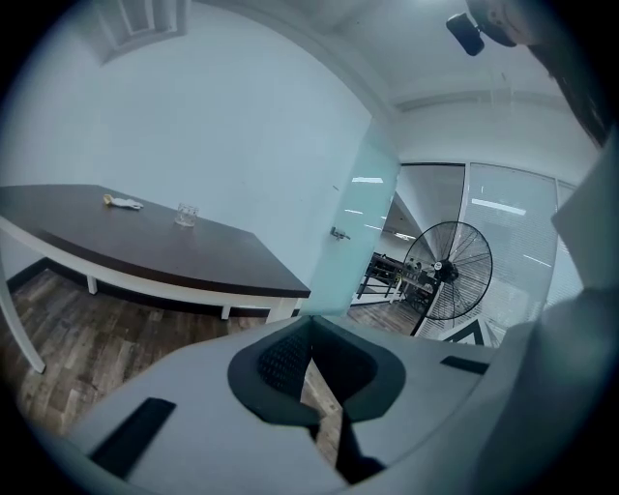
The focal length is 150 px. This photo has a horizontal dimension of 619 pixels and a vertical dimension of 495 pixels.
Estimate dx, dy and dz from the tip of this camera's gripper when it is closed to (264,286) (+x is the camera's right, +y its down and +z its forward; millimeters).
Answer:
(-121, 49, 238)

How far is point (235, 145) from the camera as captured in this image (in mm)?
863

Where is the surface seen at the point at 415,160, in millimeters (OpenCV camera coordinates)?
(1582, -1292, 1731)

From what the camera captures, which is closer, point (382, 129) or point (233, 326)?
point (233, 326)

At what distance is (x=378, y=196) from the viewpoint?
1.797 metres

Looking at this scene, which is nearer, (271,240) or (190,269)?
(190,269)

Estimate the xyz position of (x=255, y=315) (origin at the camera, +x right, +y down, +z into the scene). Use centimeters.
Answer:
(-54.4, 70.4, 133.9)

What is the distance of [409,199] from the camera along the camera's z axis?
247.0 centimetres

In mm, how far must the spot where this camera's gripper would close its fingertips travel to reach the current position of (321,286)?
1624

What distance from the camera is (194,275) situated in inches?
10.22

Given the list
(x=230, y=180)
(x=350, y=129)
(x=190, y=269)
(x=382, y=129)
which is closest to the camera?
(x=190, y=269)

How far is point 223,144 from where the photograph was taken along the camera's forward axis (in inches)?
32.26

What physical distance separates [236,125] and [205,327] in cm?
156.2

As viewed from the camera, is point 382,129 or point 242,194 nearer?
point 242,194

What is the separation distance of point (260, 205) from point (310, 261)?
2.466 ft

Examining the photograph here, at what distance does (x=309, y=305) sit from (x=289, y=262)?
64.7 centimetres

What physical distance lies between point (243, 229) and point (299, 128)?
0.983m

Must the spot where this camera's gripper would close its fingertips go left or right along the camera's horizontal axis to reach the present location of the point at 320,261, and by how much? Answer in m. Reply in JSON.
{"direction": "right", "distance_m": 0.107}

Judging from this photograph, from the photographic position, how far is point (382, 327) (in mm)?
2129

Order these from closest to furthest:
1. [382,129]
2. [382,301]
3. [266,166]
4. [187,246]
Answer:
[187,246]
[266,166]
[382,129]
[382,301]

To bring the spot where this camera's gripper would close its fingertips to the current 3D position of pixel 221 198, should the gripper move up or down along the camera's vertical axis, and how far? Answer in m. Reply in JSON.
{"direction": "up", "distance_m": 0.391}

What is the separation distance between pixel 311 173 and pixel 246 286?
120.9cm

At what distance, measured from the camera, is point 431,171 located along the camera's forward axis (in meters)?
1.622

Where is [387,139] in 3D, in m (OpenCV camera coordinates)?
(1.074, -1.477, 1.630)

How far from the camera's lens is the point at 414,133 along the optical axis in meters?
1.737

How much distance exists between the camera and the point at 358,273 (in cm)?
196.9

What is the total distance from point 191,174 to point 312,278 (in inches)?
56.17
